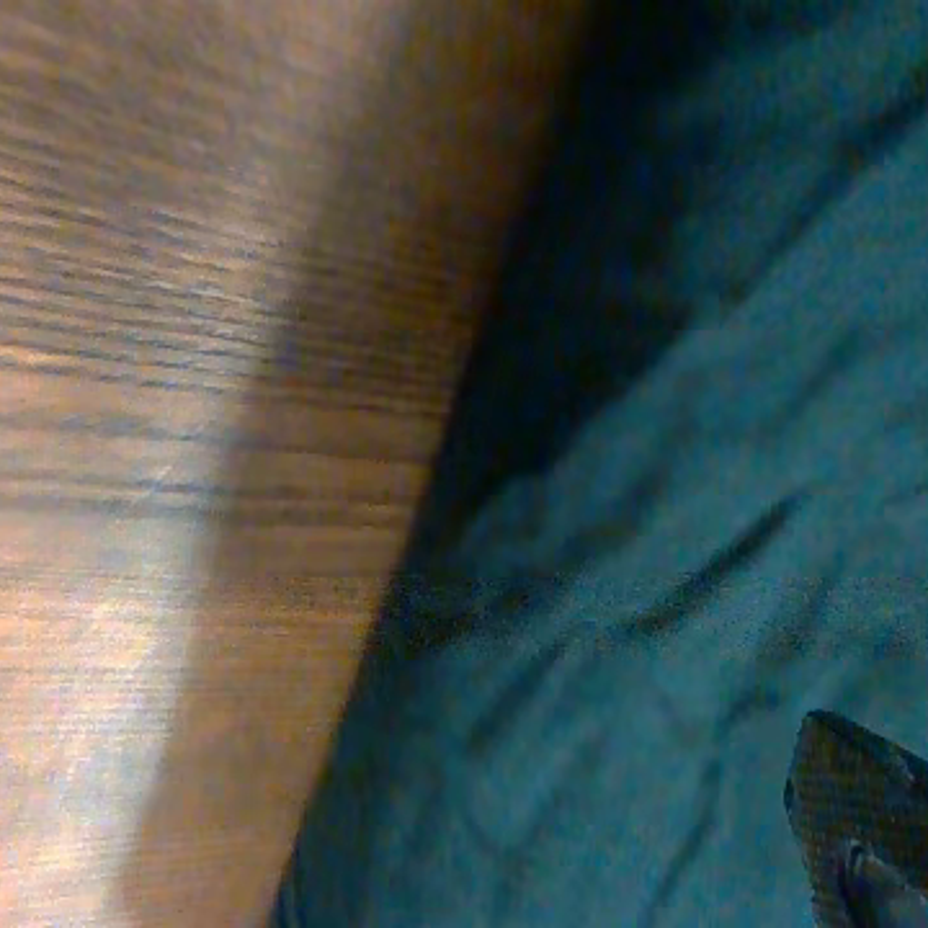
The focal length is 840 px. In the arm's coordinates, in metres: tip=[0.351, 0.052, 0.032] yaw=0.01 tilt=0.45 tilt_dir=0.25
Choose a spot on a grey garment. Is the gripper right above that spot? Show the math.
Grey garment: pixel (849, 511)
Going straight down, the gripper lands at: (259, 576)
Error right in the picture: about 0.147 m
Error up in the picture: about -0.014 m, after correcting for the viewing angle (in raw pixels, the point is above the landing spot)
Picture right, in the arm's axes = (cos(yaw), sin(yaw)) = (cos(0.01), sin(0.01)) = (1.000, 0.010)
Picture up, in the arm's axes = (-sin(yaw), cos(yaw)) = (-0.010, 1.000)
Move = error right * picture right + error up * picture up = 0.147 * (1.000, 0.010) + (-0.014) * (-0.010, 1.000) = (0.147, -0.013) m
Goal = tip + move = (0.351, 0.052) + (0.147, -0.013) = (0.498, 0.039) m
Length of the move = sqrt(0.147^2 + (-0.013)^2) = 0.148 m
Lined up (within 0.02 m)? 0.148 >= 0.02, so no
